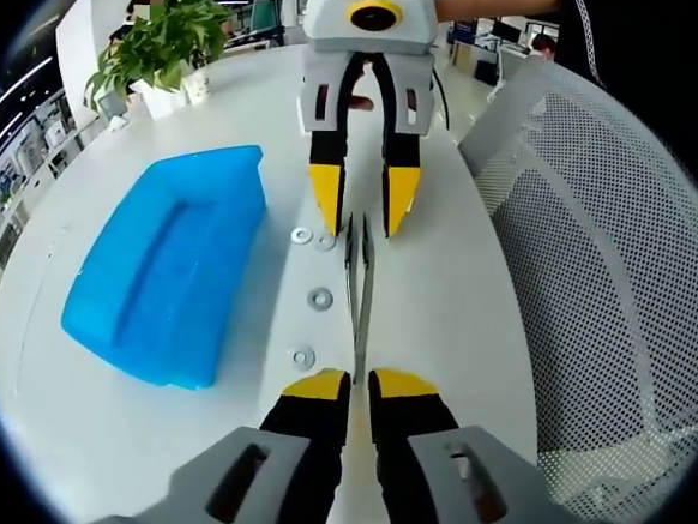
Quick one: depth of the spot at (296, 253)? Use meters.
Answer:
Maybe 0.171 meters.
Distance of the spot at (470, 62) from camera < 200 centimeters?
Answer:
no
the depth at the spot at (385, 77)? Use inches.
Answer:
It's 5.1 inches away.
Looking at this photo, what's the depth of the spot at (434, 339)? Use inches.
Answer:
5.3 inches or so.
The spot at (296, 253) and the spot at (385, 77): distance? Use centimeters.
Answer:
It comes to 13.4 centimeters.
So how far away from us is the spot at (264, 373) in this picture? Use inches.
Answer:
4.9 inches or so.
